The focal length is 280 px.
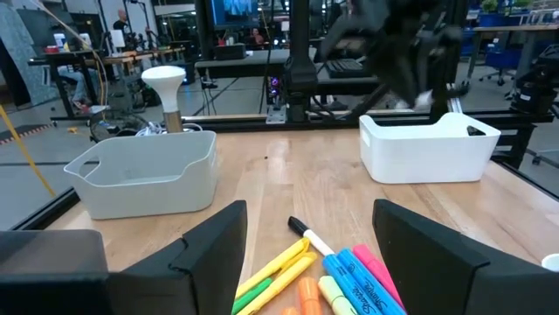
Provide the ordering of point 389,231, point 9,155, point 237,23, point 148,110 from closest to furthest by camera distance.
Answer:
point 389,231 → point 237,23 → point 9,155 → point 148,110

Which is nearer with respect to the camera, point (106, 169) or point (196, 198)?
point (196, 198)

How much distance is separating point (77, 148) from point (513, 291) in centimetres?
339.8

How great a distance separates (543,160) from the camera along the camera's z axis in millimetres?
2056

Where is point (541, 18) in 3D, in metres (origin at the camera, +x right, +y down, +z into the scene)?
(2.680, -1.456, 2.893)

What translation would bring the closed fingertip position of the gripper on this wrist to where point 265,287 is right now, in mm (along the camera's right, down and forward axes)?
(-27, 106, 168)

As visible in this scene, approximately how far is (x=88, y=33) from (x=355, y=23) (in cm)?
383.4

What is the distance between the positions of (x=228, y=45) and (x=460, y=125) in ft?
3.04

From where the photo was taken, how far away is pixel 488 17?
3302 millimetres

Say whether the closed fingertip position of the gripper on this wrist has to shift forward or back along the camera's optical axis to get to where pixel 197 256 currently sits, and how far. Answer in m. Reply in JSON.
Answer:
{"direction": "back", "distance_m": 0.046}

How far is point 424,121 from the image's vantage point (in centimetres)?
73.3

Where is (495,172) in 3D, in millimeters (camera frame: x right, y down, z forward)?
(367, 21, 481)

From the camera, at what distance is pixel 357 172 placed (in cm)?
50.2

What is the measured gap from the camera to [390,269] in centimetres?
9.2

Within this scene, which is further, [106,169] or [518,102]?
[518,102]

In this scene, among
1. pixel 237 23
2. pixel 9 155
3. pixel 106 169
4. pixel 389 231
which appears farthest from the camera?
pixel 9 155

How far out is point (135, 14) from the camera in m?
3.59

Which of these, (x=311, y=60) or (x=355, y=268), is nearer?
(x=355, y=268)

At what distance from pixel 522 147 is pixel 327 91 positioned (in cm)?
70.5

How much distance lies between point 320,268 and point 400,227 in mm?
239

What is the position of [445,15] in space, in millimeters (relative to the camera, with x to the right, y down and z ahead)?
(367, -324, 627)

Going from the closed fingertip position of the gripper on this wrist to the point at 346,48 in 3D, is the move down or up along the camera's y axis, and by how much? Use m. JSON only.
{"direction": "up", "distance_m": 0.142}

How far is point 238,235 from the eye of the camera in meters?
0.09

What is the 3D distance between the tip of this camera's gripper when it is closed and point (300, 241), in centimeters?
23.2

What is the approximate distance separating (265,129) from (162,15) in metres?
3.82

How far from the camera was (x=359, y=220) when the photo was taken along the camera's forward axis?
37.8 centimetres

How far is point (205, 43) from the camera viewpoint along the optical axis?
43.18 inches
